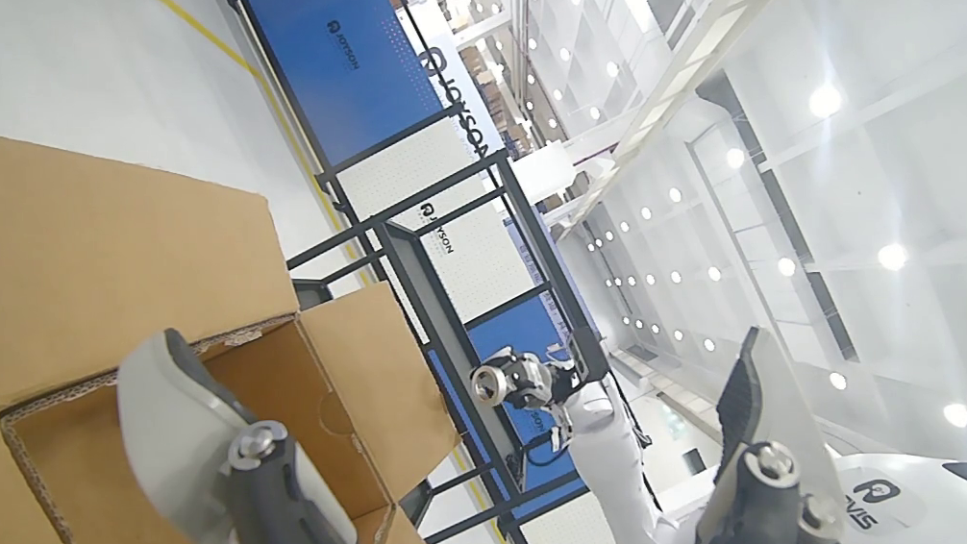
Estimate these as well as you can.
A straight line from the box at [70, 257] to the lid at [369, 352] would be 0.312 m long.
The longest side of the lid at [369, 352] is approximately 0.225 m.
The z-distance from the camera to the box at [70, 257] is 0.217 m.
